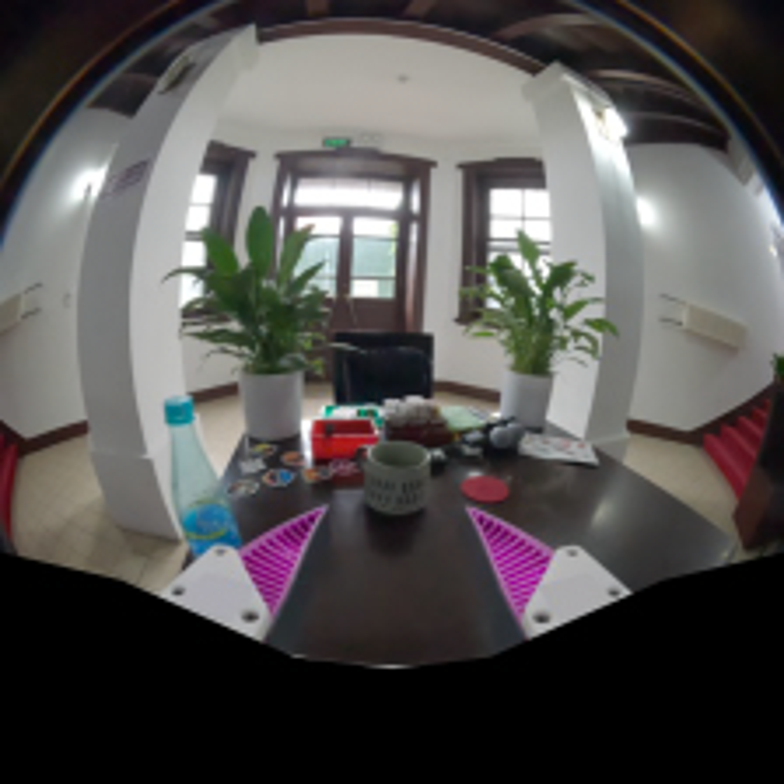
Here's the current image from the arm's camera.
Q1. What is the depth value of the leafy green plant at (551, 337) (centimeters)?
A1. 74.7 cm

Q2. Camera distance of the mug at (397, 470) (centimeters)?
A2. 41.5 cm

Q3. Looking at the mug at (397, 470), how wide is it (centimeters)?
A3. 9.2 cm

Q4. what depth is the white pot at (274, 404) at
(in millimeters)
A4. 653 mm

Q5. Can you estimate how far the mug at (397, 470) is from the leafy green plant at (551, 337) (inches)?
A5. 23.4 in

